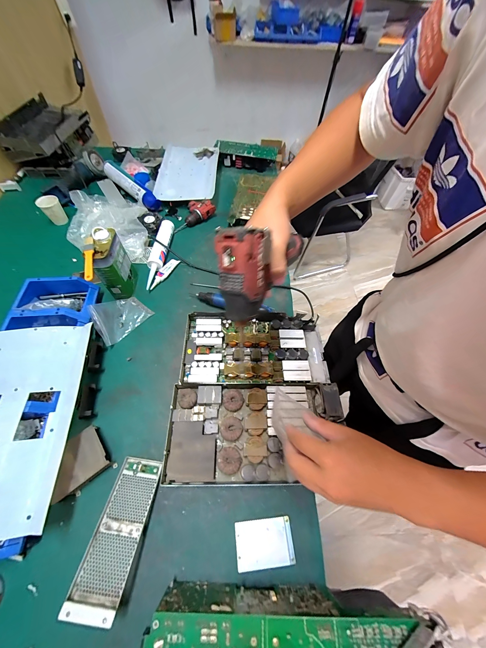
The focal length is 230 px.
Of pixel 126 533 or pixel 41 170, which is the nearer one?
pixel 126 533

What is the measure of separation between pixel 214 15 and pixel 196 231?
1.816 meters

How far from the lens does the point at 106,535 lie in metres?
0.421

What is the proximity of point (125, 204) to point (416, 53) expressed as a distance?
970mm

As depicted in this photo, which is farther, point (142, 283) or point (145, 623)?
point (142, 283)

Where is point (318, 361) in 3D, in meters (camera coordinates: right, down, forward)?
(0.214, 0.107, 0.649)

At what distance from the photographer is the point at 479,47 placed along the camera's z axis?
18.0 cm

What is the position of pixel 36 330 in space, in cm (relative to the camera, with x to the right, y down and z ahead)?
(-51.0, 1.6, 56.6)

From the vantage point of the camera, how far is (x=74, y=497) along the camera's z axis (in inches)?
18.36

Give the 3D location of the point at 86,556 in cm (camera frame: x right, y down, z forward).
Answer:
(-27.4, 40.8, 40.1)

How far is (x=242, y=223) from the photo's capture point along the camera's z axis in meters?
0.927

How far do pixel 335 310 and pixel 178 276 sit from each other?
1175 millimetres

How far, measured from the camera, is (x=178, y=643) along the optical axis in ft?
1.002

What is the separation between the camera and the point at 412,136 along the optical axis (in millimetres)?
262

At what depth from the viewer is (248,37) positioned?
5.725 feet

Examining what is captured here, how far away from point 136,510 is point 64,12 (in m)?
2.057

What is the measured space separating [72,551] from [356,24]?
3.079 metres

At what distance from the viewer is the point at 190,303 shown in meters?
0.732

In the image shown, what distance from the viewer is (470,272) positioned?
0.707 ft

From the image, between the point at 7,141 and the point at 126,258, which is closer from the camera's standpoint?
the point at 126,258

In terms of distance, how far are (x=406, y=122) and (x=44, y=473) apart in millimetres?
784

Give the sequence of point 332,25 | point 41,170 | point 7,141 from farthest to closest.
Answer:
point 332,25
point 41,170
point 7,141

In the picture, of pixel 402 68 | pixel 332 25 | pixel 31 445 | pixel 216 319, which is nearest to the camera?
pixel 402 68
